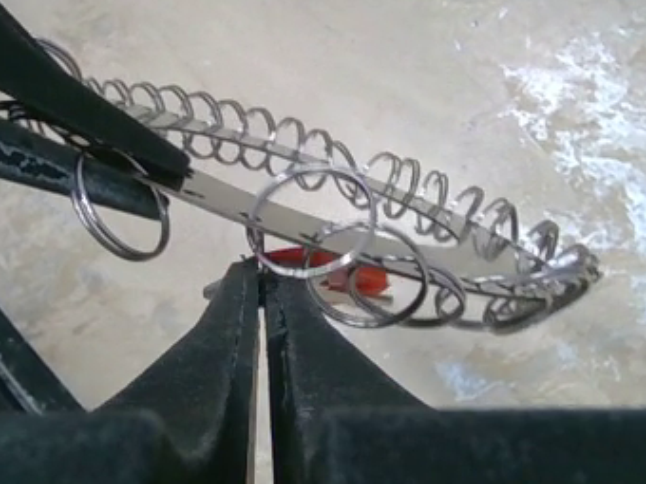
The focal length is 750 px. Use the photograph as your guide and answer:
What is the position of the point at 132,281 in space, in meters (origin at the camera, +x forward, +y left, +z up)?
(0.415, 0.107, -0.022)

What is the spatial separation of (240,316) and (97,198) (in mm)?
38

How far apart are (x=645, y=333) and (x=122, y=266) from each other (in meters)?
0.27

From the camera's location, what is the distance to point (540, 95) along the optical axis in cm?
34.2

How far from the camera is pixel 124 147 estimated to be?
13.1 centimetres

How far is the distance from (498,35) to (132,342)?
24.8 cm

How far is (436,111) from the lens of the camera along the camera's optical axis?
362 millimetres

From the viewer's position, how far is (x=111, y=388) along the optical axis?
0.40 meters

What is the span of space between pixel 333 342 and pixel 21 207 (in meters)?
0.41

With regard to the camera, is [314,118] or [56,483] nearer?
[56,483]

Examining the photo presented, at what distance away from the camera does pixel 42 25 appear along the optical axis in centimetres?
50.0

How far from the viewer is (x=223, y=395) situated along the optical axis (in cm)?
8.3

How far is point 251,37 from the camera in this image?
420 millimetres

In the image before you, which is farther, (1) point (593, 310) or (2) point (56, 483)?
(1) point (593, 310)

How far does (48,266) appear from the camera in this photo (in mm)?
445

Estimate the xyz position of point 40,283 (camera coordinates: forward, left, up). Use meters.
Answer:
(0.445, 0.171, -0.025)

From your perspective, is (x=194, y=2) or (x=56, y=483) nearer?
(x=56, y=483)
